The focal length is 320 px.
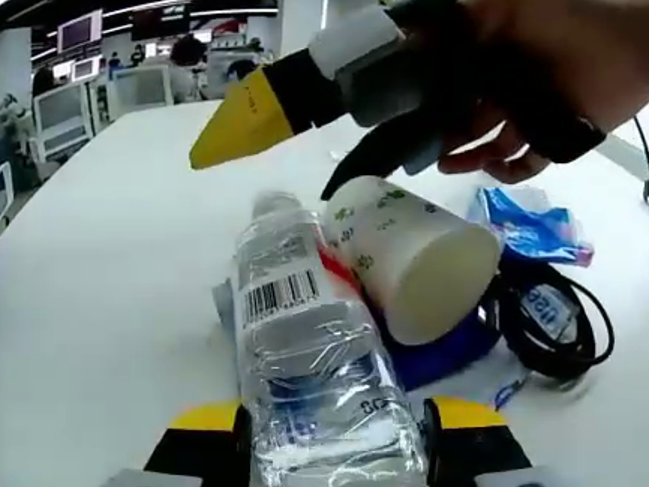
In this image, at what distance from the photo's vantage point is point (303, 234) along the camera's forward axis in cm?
13.8

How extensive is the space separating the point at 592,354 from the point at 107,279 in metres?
0.348

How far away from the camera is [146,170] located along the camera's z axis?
0.370 metres

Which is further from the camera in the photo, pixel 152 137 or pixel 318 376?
pixel 152 137

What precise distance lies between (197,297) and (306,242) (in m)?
0.099

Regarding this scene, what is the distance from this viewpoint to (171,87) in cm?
184.2

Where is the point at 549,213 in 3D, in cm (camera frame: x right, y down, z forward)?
(21.0, -3.3, 24.3)

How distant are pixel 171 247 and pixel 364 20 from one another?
21.0 centimetres

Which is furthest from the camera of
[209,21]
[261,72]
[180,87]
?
[209,21]

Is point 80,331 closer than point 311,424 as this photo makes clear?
No

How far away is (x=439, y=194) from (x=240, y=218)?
0.227 m

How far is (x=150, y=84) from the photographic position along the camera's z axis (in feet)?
5.876

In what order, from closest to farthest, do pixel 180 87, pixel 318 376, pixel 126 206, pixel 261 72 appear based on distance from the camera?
1. pixel 318 376
2. pixel 261 72
3. pixel 126 206
4. pixel 180 87

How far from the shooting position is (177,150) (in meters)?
0.433

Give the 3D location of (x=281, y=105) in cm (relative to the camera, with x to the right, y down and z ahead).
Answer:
(-1.8, -5.7, 12.2)

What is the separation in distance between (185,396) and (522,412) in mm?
179

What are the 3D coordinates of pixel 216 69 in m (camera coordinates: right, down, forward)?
(-0.883, -1.452, 2.237)

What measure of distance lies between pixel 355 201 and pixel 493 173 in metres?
0.089

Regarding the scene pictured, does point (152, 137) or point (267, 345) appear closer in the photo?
point (267, 345)

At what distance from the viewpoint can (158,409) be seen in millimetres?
123

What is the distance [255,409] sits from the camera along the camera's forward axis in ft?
0.304

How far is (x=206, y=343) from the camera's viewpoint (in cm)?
16.1

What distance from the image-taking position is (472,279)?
137mm
